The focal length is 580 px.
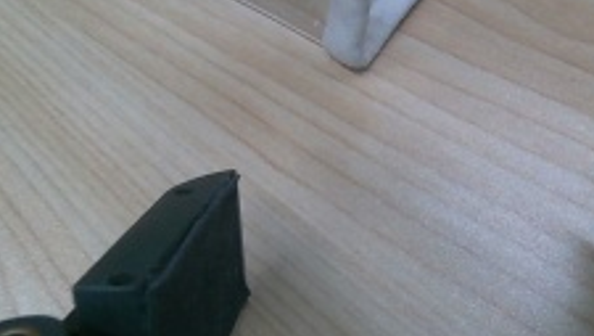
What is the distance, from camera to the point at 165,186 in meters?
0.122

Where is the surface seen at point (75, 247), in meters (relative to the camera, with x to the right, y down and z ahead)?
(-0.042, 0.015, 0.119)

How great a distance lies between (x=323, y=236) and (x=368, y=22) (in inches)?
2.07

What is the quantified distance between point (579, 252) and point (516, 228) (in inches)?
0.50

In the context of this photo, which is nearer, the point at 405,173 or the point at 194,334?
the point at 194,334

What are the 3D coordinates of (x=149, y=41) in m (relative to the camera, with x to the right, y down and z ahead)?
(-0.035, -0.030, 0.144)

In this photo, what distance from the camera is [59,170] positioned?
0.128 meters

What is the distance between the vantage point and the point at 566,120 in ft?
0.385

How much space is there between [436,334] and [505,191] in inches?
1.28

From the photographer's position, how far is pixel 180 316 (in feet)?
0.229

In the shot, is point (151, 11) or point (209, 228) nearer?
point (209, 228)

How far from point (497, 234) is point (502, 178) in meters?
0.012

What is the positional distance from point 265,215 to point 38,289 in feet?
0.143

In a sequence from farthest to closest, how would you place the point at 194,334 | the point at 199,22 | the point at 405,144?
the point at 199,22 > the point at 405,144 > the point at 194,334

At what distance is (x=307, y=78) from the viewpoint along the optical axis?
0.434ft

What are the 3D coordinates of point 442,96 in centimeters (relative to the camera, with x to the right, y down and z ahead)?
(3.2, -1.6, 12.5)

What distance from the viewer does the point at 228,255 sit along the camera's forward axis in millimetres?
87

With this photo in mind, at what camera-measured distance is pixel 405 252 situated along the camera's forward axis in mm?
108

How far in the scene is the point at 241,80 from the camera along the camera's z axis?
0.441 feet

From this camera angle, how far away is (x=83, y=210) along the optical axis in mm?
123

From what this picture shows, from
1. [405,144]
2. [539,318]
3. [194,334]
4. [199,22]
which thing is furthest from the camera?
[199,22]

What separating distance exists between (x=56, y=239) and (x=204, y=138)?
34 millimetres
